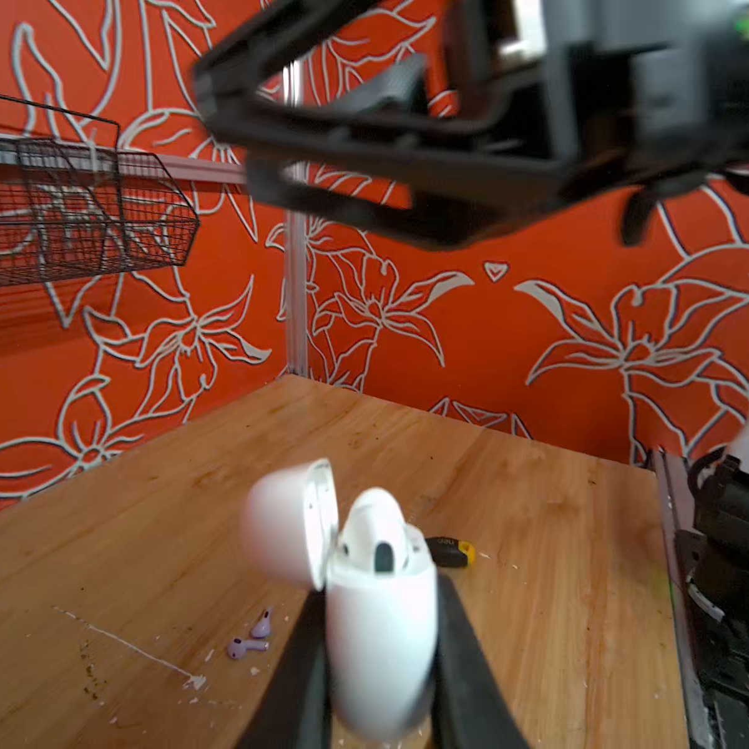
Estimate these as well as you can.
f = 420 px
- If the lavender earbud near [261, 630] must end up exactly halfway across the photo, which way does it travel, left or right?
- Right
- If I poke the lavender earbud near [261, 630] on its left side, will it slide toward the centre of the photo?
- Yes
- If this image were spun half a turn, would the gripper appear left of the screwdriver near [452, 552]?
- No
